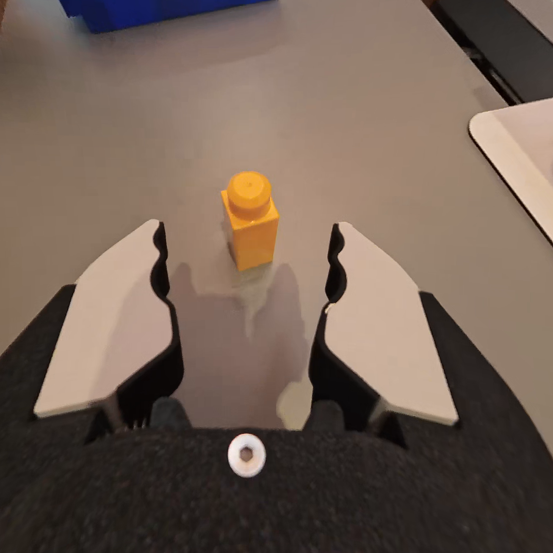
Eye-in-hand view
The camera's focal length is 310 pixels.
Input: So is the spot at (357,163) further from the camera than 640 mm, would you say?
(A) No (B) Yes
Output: (A)
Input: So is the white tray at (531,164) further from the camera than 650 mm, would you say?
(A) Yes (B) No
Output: (B)
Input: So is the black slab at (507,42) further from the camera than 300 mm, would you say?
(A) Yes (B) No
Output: (A)
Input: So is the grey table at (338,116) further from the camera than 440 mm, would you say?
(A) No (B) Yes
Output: (A)
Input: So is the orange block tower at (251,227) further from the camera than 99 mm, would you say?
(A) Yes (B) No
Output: (A)
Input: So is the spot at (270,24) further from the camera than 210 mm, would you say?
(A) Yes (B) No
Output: (A)
